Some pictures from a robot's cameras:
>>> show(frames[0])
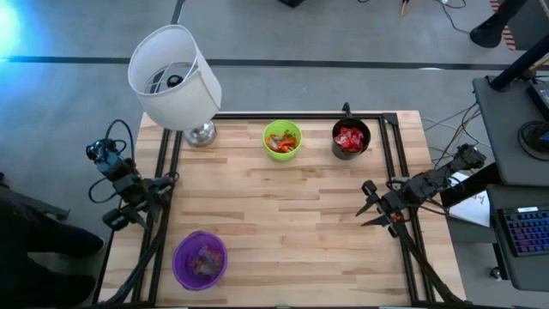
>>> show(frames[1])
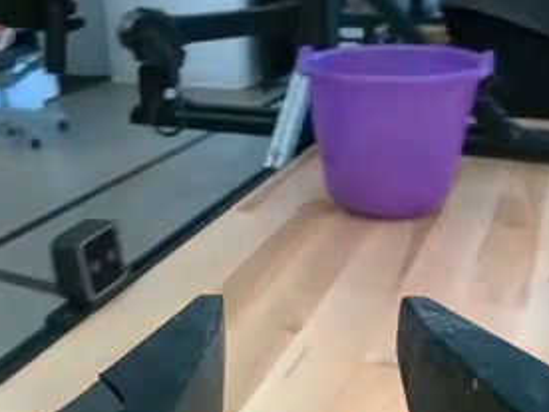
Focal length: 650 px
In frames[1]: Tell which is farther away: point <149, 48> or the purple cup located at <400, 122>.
Of point <149, 48> and the purple cup located at <400, 122>, the one with the larger depth is point <149, 48>.
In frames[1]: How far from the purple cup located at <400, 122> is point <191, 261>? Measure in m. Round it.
The Euclidean distance from point <191, 261> to the purple cup located at <400, 122> measures 0.20 m.
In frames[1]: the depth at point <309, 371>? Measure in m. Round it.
The range from the camera to point <309, 371> is 0.37 m.
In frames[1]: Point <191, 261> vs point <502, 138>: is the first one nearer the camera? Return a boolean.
True
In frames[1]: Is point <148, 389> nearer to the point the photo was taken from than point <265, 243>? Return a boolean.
True
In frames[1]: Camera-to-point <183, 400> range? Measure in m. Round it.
Point <183, 400> lies at roughly 0.07 m from the camera.
